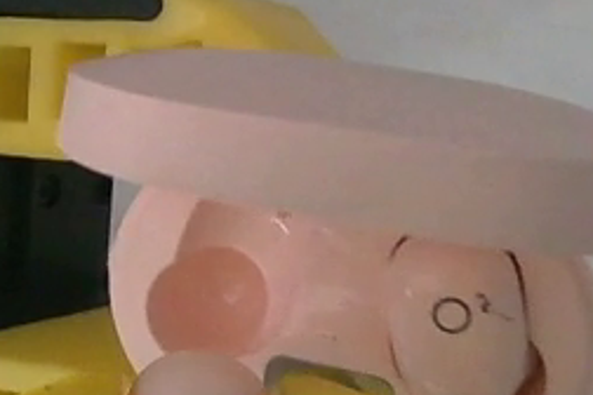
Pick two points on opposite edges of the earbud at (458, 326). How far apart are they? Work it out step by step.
Physical size ≈ 1.5 cm
Edges: (389, 326), (528, 326)
Apparent size = 528 - 389 = 139 px
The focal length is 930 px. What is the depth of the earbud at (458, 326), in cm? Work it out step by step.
Distance from the camera = focal length · physical size / apparent size = 930 · 1.5 / 139 = 10.0 cm
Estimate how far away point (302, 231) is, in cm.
10.7
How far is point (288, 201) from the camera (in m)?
0.07
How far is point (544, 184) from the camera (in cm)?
7.0
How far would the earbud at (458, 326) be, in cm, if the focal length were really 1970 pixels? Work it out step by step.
Distance from the camera = focal length · physical size / apparent size = 1970 · 1.5 / 139 = 21.3 cm
